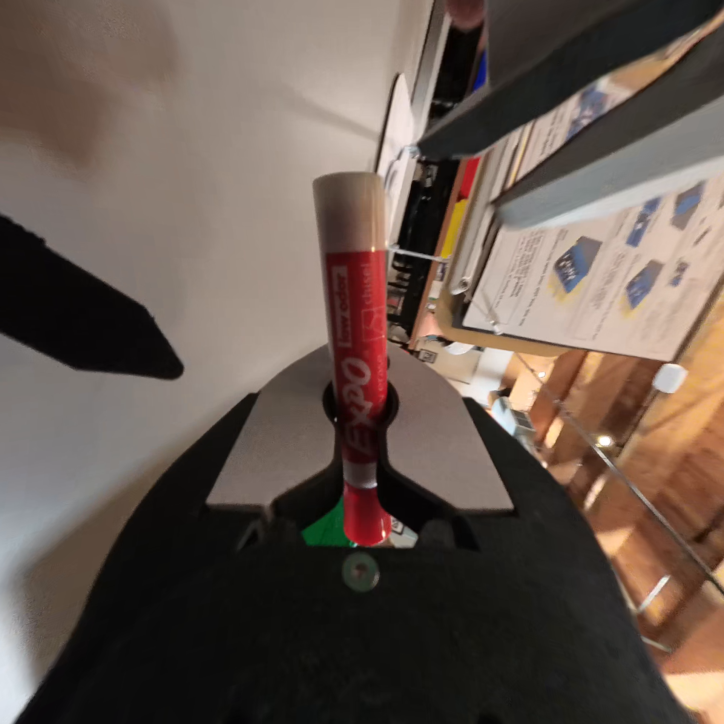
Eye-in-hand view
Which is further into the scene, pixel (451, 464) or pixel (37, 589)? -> pixel (37, 589)
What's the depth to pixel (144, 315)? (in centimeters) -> 7.5
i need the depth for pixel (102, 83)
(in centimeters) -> 9.1
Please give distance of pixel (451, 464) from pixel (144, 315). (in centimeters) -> 8.4
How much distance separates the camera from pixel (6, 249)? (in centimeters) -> 6.4
